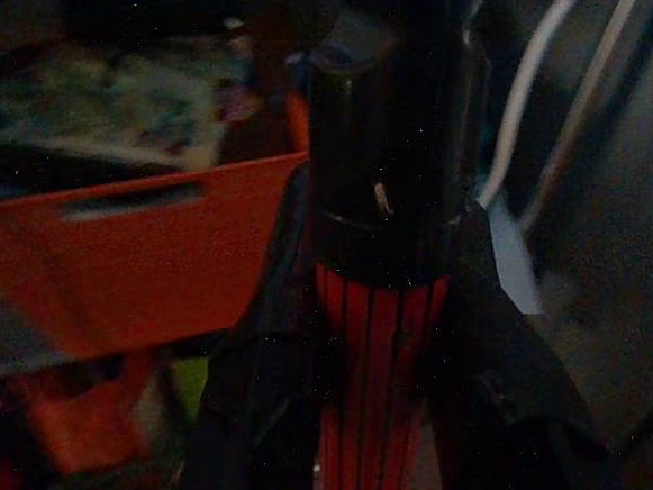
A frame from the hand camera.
Q1. Give me the range from the camera to the black cap seen at x=392, y=136. In inches, please.
A1. 2.2 inches

Q2. Tell me the distance from the viewpoint to the spot at x=565, y=281. In inches, please.
A2. 24.9 inches

Q3. Find the distance between the spot at x=389, y=281 and the camera. In inches, please.
A3. 2.4 inches

Q4. Which is farther away in this picture, the spot at x=277, y=381 or the spot at x=47, y=278?
A4. the spot at x=47, y=278

Q5. What distance is the spot at x=71, y=437 from the camera at in inches?
A5. 20.6 inches

Q6. What's the depth of the spot at x=93, y=136 in this frame in inches?
A6. 14.4 inches

